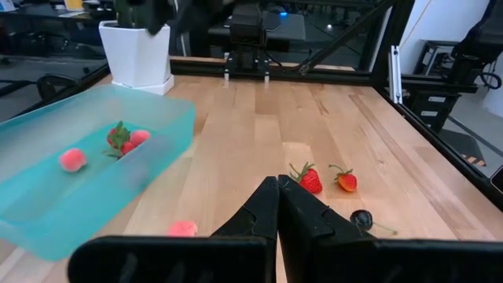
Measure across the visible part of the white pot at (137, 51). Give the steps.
Physical size ≈ 12.2 cm
Opposite edges: (107, 59), (168, 55)
Apparent size = √((168 - 107)² + (59 - 55)²) = 61 px
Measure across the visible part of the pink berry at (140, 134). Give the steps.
Physical size ≈ 3.0 cm
Opposite edges: (130, 142), (147, 130)
Apparent size = √((147 - 130)² + (142 - 130)²) = 21 px
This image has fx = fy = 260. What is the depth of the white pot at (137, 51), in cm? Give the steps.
Distance = focal length · physical size / apparent size = 260 · 12.2 / 61 = 52.0 cm
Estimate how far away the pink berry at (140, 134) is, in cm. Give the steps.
Distance = focal length · physical size / apparent size = 260 · 3.0 / 21 = 37.1 cm
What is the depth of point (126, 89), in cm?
42.5
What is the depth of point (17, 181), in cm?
32.7
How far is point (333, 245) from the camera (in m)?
0.051
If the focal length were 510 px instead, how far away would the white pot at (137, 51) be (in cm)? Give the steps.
Distance = focal length · physical size / apparent size = 510 · 12.2 / 61 = 102.0 cm
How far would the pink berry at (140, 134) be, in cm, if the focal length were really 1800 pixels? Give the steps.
Distance = focal length · physical size / apparent size = 1800 · 3.0 / 21 = 257.1 cm
